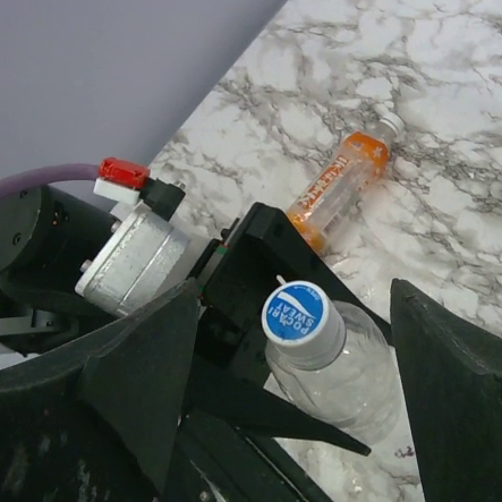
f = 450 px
- The spot occupied by the cap @ column 301, row 321 is where the bottle @ column 326, row 351 needs to end up; what move in the camera's left/right, up/down and forward/back directions gets it there? Give it in m.
- Left by 0.010 m, then up by 0.014 m, then back by 0.008 m.
- Is the cap @ column 301, row 321 too wide for gripper fingers that max out at 0.06 m?
A. Yes B. No
- B
